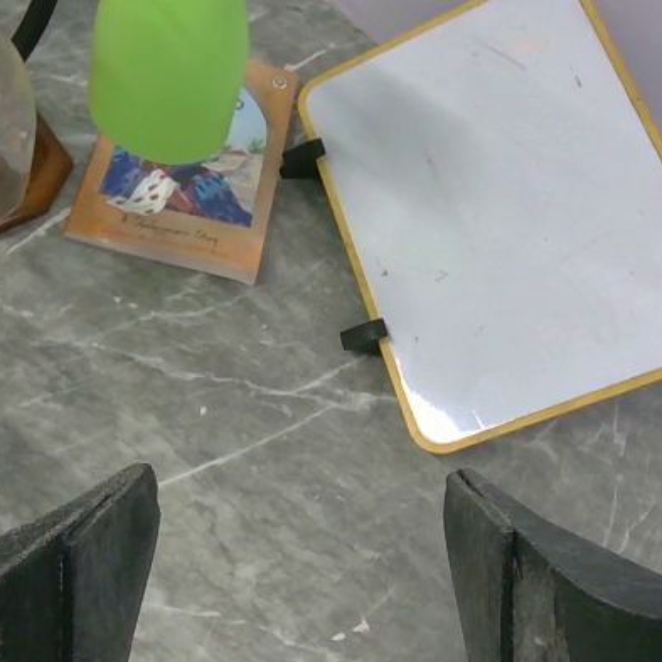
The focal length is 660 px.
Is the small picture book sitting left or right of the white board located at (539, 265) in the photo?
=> left
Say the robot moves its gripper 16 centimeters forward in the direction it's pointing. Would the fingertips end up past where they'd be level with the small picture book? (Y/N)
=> N
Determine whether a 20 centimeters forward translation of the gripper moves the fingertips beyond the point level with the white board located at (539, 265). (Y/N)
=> N
